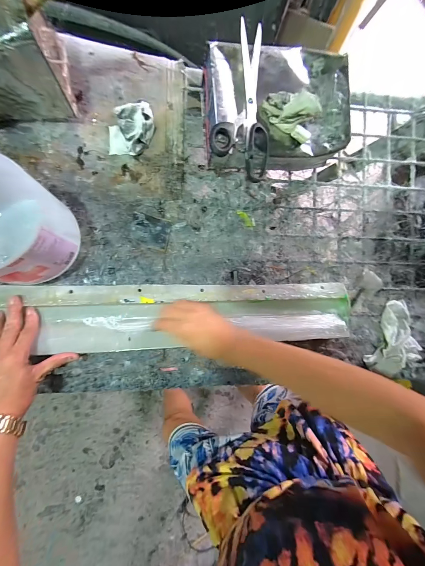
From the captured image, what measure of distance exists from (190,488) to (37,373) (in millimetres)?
445

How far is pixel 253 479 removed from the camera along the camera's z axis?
1.558 feet

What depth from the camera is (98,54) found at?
0.446 metres

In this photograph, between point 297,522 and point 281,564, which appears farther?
point 297,522

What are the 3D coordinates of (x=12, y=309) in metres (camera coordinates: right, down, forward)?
(-0.298, 0.039, 0.365)

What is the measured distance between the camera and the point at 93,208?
1.445 feet

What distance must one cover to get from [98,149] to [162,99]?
0.152 metres

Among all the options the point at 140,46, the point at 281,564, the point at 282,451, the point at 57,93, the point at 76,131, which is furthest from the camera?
the point at 140,46

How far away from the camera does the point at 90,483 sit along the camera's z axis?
3.814ft

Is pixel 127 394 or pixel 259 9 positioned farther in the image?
pixel 127 394

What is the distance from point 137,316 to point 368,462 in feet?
1.619

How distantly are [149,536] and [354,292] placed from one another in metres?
1.569

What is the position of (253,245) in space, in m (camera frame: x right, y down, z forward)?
(0.082, -0.075, 0.489)

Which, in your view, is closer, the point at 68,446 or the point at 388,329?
the point at 388,329

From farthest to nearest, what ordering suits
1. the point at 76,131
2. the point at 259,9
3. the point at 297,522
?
the point at 259,9 → the point at 76,131 → the point at 297,522

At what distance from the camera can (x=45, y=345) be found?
0.377 metres

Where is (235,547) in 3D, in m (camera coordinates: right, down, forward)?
(0.029, 0.333, 0.307)

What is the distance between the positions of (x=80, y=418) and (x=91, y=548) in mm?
638

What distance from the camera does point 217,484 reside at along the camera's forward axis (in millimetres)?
517

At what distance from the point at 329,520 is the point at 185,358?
287 mm

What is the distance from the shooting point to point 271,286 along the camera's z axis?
453 millimetres

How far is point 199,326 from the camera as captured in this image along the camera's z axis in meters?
0.360

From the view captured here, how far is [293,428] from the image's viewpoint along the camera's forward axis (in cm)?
54.3
